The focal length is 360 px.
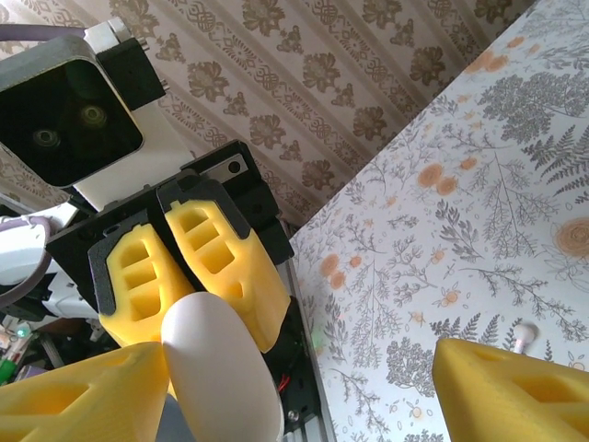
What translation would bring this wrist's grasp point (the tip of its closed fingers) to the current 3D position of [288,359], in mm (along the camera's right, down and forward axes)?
(-13, 154, 396)

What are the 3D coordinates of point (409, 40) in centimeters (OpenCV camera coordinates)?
(19.4, -31.3, 61.9)

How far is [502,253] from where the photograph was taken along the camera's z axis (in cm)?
36.9

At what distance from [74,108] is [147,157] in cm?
4.2

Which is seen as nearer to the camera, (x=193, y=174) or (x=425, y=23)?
(x=193, y=174)

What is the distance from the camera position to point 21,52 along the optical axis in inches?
4.80

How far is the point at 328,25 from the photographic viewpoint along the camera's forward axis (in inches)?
23.11

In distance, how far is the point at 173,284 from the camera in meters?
0.121

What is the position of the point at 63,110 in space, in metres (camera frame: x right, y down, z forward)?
(-0.081, -0.038, 0.123)

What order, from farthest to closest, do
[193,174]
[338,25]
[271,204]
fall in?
[338,25], [271,204], [193,174]

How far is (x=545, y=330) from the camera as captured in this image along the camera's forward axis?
30.4cm

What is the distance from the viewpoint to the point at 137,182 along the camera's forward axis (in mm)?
167

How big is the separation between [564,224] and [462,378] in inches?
13.38

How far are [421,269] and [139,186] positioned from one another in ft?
1.171

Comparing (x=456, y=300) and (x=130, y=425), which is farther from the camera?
(x=456, y=300)

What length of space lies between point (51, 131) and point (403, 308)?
39.0cm

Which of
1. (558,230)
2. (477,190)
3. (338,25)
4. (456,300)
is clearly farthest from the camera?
(338,25)

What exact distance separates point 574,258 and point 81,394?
381 mm

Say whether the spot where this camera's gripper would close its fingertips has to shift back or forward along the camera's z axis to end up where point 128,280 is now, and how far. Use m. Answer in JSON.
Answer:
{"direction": "forward", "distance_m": 0.031}

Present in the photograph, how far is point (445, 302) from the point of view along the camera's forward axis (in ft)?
1.269

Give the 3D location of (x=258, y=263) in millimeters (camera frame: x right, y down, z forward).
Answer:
(-13, 14, 119)

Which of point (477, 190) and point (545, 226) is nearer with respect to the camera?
point (545, 226)

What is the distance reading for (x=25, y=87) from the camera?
0.371ft

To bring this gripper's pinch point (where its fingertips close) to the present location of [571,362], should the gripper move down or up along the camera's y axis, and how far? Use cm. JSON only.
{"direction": "down", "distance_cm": 7.5}

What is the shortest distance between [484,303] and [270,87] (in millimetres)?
477

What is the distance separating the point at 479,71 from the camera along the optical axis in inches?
21.84

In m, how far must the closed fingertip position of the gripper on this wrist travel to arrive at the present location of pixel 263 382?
0.012
